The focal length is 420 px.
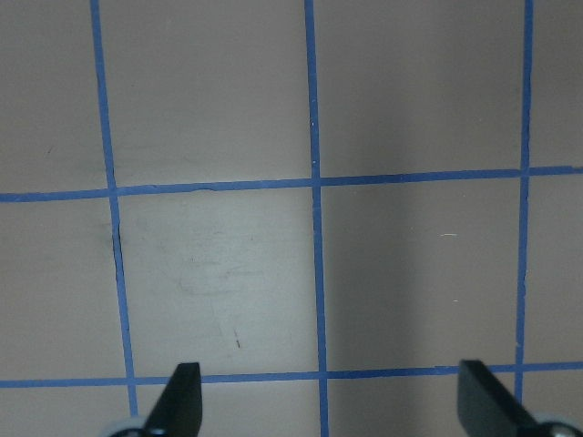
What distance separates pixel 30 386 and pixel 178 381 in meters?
0.53

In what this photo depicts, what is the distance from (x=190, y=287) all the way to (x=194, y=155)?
159mm

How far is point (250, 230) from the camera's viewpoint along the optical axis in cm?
50.0

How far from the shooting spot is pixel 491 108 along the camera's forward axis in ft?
1.56

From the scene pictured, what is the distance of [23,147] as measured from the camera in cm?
49.3

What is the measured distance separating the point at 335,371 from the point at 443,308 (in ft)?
0.50

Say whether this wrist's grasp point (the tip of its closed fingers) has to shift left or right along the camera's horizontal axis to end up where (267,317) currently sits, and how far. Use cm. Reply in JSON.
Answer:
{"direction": "left", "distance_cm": 4.6}

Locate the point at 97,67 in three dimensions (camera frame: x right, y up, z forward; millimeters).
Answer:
(-225, 171, 480)

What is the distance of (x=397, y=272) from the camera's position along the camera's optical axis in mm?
502

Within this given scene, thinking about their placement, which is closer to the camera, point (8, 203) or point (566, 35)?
point (566, 35)

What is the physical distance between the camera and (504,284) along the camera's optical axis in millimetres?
501

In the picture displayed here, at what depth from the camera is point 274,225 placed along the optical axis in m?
0.50

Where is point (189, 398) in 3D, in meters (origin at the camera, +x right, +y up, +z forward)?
(-0.033, -0.056, 0.131)

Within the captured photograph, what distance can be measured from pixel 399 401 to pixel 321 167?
1.002ft

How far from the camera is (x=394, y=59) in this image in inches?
18.57

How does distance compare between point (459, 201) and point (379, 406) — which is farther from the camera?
point (379, 406)

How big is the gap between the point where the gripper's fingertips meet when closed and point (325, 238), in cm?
34.1

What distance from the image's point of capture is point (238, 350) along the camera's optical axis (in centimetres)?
51.9

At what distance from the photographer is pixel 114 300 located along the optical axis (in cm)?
51.4

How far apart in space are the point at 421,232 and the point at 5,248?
50.0 cm

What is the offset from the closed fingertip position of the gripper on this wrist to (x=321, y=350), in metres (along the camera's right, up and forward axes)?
(0.020, -0.105, 0.356)

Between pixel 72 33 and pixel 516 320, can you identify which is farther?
pixel 516 320

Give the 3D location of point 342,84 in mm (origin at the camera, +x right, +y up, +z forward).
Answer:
(53, 151, 476)

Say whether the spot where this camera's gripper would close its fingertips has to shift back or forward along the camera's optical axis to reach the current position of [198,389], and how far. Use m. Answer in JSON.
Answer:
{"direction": "back", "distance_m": 0.019}

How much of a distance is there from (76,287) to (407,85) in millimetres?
460
